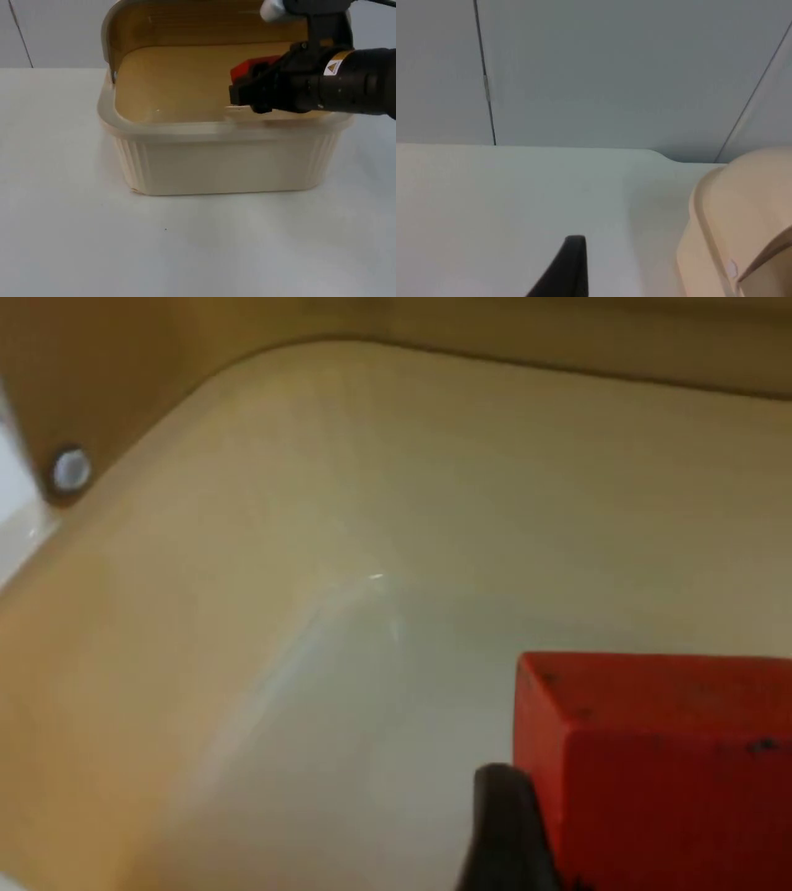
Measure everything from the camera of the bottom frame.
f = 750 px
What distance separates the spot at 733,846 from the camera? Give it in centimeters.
Depth: 8.8 centimeters.
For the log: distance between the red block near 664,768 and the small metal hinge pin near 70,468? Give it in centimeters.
~21.4 centimeters
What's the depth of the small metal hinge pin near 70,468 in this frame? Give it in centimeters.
24.2 centimeters from the camera.
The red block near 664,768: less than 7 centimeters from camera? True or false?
false
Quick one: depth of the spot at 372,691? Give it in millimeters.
338 millimeters.
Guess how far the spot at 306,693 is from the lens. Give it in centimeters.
Somewhere near 34.2 centimeters.
